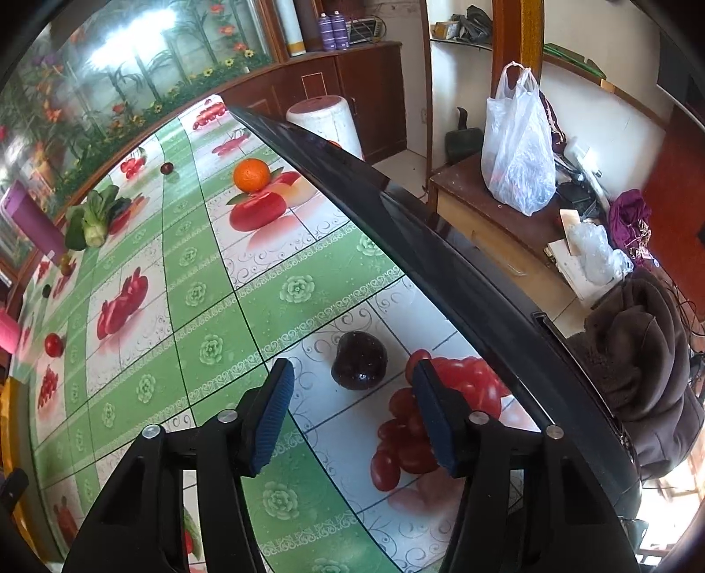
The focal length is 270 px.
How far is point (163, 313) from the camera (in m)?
0.18
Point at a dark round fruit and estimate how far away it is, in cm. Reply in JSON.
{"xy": [361, 359], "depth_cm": 11.6}
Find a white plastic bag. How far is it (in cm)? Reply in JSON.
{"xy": [517, 152], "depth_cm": 58.1}
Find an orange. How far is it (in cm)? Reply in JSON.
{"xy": [250, 176], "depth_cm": 21.6}
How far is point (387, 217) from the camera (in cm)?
18.0
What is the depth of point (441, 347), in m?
0.13
